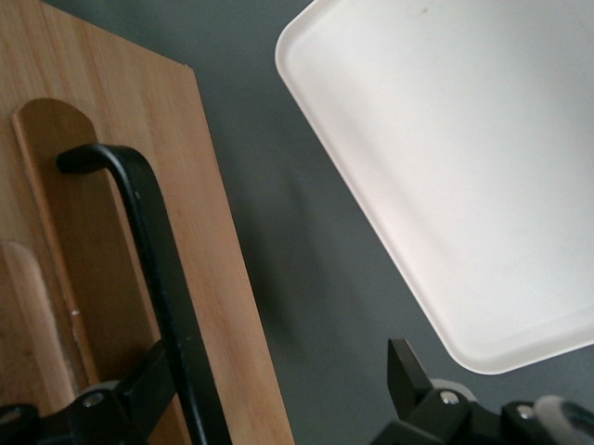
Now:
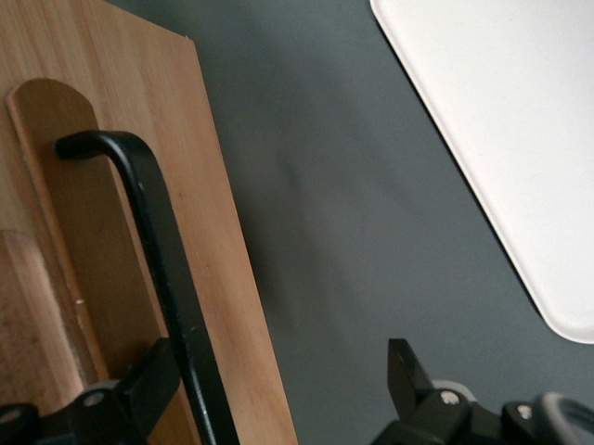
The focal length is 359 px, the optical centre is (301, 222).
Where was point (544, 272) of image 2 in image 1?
[446, 304]
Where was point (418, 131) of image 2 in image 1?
[325, 176]
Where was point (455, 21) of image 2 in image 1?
[348, 81]
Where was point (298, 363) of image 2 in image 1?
hidden
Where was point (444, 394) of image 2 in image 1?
on the gripper
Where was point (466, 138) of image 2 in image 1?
[366, 182]
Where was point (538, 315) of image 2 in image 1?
[443, 347]
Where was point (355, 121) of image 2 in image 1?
[273, 168]
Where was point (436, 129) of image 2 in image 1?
[341, 174]
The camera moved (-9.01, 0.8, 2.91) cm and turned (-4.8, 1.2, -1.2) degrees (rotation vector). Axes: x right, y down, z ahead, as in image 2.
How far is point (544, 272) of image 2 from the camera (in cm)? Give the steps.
In image 1: (446, 304)
Lens distortion: small
Corrected for the turn = (446, 304) rotated by (4.8, -1.2, 1.2) degrees = (434, 275)
Shift in x = 434 - 544 = -110 px
Pixels from centre = 434 - 301 = 133 px
Depth = (focal length × move right - pixels from centre × move ahead) / shift = (359 × (-9.01) - 133 × 2.91) / (-110) = (-3234.59 - 387.03) / (-110) = -3621.62 / (-110) = 32.9 cm
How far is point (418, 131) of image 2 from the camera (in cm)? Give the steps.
In image 1: (325, 176)
Lens distortion: small
Corrected for the turn = (325, 176) rotated by (4.8, -1.2, 1.2) degrees = (319, 146)
Shift in x = 319 - 418 = -99 px
Pixels from centre = 319 - 301 = 18 px
Depth = (focal length × move right - pixels from centre × move ahead) / shift = (359 × (-9.01) - 18 × 2.91) / (-99) = (-3234.59 - 52.38) / (-99) = -3286.97 / (-99) = 33.2 cm
